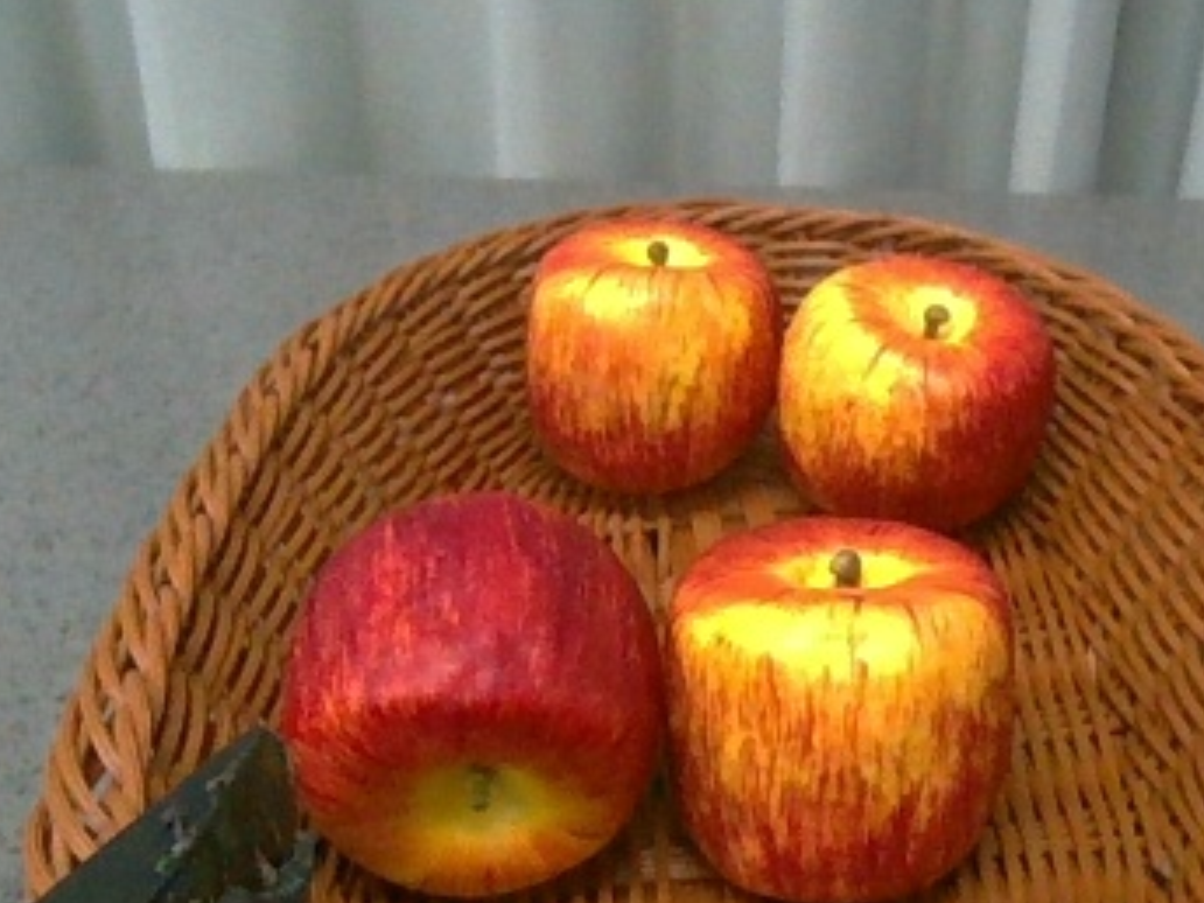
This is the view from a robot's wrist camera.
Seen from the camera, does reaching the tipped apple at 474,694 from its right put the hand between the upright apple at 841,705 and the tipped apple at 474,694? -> yes
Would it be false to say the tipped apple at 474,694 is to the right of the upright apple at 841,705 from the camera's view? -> yes
